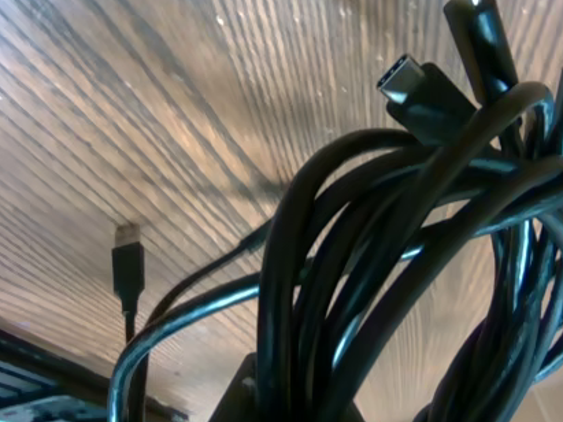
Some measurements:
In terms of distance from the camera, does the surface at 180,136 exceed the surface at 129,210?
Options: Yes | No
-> No
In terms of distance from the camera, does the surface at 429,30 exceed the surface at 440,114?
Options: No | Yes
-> Yes
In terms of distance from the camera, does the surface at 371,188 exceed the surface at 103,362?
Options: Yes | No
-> No
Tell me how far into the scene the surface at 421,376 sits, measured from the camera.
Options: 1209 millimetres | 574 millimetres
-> 574 millimetres
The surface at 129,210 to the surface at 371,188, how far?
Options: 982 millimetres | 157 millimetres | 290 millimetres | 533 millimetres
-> 157 millimetres
